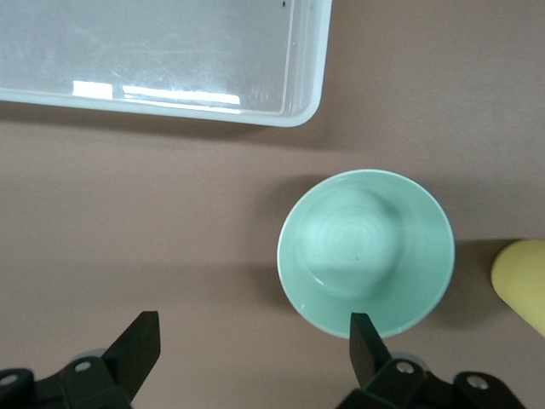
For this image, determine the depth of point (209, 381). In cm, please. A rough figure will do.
roughly 29 cm

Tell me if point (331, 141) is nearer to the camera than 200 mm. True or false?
false

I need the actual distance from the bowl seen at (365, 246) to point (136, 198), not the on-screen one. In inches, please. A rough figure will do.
roughly 7 in

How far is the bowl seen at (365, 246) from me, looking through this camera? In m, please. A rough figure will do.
roughly 0.27 m

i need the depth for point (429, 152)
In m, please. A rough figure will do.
roughly 0.26 m

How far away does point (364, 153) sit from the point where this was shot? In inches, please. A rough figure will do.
roughly 10 in

